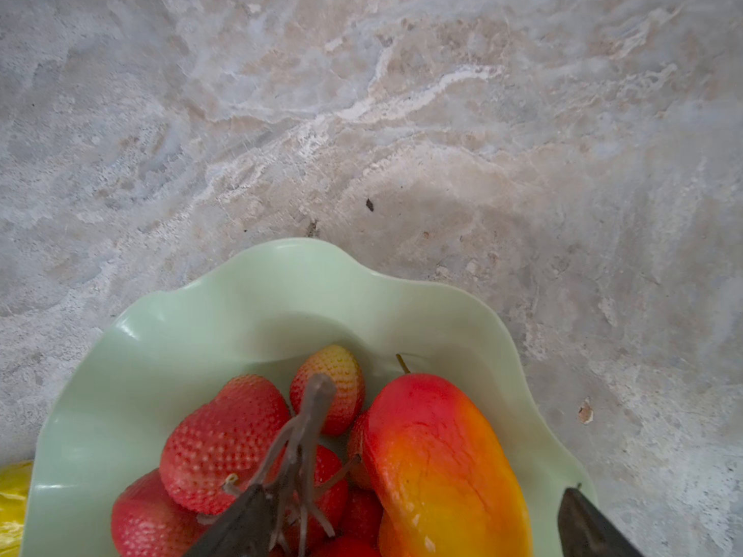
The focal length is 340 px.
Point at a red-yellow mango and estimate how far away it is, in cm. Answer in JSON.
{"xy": [450, 476], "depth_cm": 10.1}
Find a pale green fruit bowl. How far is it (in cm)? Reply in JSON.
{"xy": [200, 323], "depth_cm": 15.1}
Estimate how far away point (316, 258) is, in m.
0.133
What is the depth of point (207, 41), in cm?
20.5
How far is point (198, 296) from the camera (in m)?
0.142
